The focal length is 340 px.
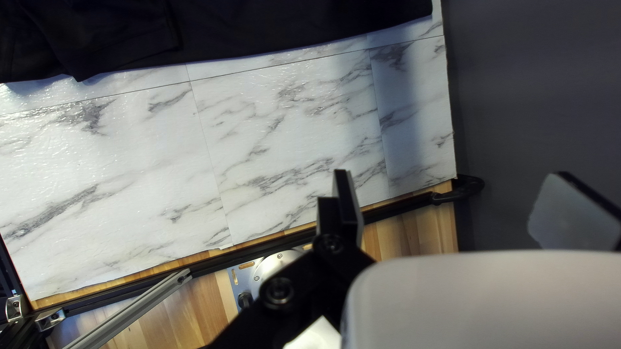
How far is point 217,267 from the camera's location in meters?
0.57

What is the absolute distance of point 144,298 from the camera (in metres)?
0.48

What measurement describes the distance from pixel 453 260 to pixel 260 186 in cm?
51.0

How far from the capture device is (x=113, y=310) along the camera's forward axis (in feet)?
1.78

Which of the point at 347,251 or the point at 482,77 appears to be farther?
the point at 482,77

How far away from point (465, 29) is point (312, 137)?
13.42 inches

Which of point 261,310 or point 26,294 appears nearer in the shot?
point 261,310

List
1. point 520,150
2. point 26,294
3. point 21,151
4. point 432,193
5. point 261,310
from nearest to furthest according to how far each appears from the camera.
point 261,310
point 21,151
point 26,294
point 520,150
point 432,193

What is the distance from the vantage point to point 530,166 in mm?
582

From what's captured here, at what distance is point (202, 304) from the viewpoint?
1.937 ft

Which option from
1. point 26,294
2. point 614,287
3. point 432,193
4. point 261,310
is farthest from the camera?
point 432,193

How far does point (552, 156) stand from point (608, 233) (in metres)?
0.53

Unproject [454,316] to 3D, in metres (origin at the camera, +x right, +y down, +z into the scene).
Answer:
(0.030, 0.027, 0.066)

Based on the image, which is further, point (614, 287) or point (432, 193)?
point (432, 193)

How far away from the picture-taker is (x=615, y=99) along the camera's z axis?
448mm

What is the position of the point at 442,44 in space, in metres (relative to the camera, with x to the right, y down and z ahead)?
(0.262, -0.243, 0.628)

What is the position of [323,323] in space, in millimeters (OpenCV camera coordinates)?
(26, 169, 390)

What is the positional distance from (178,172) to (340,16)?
36.3cm

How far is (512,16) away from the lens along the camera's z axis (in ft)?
1.76

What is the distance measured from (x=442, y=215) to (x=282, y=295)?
26.76 inches

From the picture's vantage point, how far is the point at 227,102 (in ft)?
1.77

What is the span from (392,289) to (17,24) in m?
0.56

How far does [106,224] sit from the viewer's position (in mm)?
520
